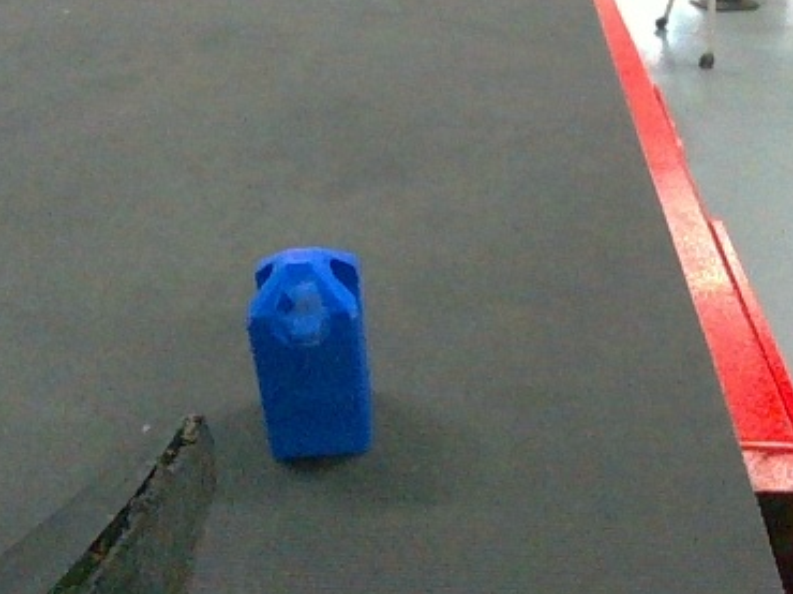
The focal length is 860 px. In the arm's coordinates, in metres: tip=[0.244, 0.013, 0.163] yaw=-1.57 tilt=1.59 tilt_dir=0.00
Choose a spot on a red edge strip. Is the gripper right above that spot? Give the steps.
Red edge strip: at (725, 316)
Spot straight below the gripper: below the picture
Offset right in the picture ≈ 0.127 m
Offset up in the picture ≈ 0.349 m
Picture right, in the arm's axes = (cos(yaw), sin(yaw)) = (cos(-1.57), sin(-1.57)) = (0.001, -1.000)
Picture up, in the arm's axes = (-sin(yaw), cos(yaw)) = (1.000, 0.001)
Move = offset right * picture right + offset up * picture up = 0.127 * (0.001, -1.000) + 0.349 * (1.000, 0.001) = (0.349, -0.127) m
Target = tip + move = (0.244, 0.013) + (0.349, -0.127) = (0.593, -0.114) m
Length of the move = sqrt(0.349^2 + (-0.127)^2) = 0.371 m
Lined up (within 0.02 m)? 0.371 >= 0.02, so no
